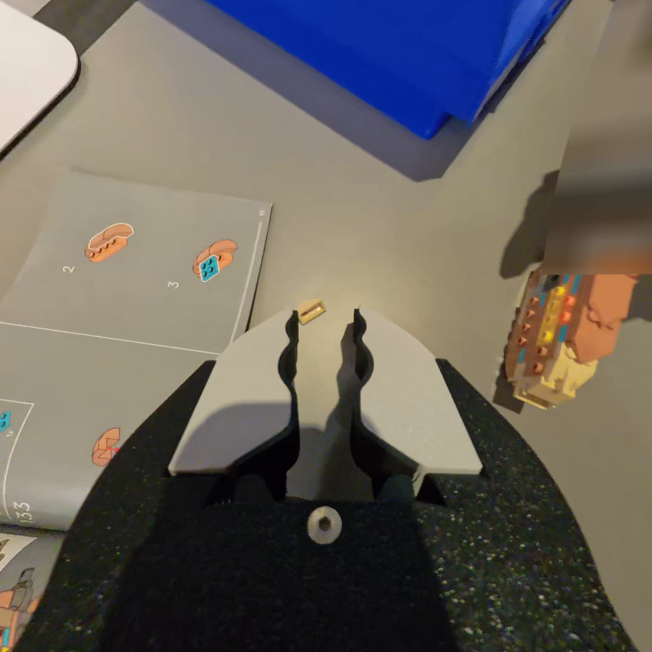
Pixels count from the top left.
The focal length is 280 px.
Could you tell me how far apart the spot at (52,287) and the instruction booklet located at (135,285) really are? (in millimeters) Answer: 42 mm
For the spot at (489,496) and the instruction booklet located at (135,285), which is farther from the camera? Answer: the instruction booklet located at (135,285)
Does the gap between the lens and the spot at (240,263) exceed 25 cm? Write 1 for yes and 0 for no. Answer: 0
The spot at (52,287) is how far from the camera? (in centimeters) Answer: 15.3 cm
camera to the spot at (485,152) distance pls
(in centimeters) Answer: 19.0 cm
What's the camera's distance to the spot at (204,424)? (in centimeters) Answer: 7.2 cm
